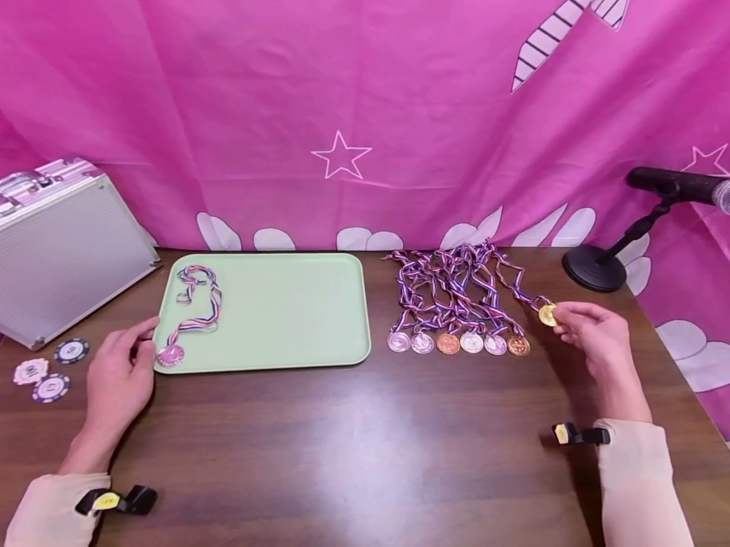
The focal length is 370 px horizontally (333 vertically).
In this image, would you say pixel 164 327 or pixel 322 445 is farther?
pixel 164 327

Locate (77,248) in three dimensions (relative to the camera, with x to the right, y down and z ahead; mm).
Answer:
(-359, -35, 467)

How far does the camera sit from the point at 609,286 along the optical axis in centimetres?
67.7

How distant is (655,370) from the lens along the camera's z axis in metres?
0.58

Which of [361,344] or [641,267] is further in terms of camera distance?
[641,267]

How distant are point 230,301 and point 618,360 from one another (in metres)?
0.54

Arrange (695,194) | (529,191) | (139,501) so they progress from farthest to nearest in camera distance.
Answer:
(529,191), (695,194), (139,501)

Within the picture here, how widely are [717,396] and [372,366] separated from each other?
50.7 cm

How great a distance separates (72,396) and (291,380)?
10.96 inches

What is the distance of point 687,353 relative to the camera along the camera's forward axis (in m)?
0.58

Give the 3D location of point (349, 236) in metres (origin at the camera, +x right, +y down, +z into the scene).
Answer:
(-0.027, -0.069, 0.631)

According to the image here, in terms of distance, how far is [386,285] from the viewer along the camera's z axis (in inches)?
24.82

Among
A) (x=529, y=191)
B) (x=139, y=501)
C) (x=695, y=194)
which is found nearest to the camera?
(x=139, y=501)

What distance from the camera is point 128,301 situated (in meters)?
0.58

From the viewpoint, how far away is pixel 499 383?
1.796 feet

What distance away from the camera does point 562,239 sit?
0.73 m

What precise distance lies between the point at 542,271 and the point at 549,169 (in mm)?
244

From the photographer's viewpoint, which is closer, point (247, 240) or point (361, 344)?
point (361, 344)

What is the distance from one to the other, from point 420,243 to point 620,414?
0.40m

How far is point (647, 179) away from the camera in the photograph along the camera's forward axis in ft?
1.88

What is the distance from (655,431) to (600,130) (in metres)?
0.43

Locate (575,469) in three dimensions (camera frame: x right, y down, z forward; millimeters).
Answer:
(274, 284, 480)

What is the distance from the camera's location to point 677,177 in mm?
509
